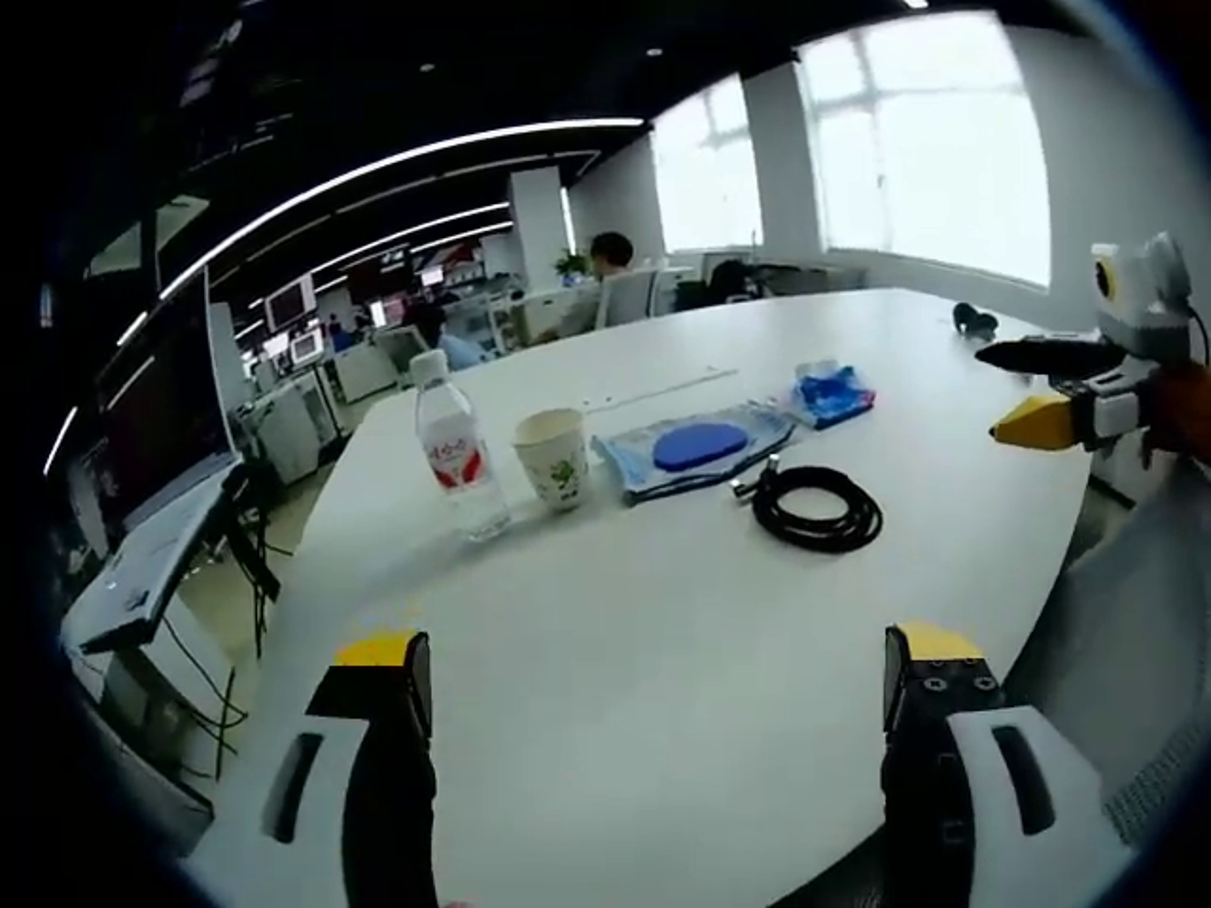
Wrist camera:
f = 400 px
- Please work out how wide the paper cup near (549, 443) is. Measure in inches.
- 2.3 inches
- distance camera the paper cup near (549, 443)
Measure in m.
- 0.336 meters
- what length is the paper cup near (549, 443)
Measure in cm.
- 9.7 centimeters
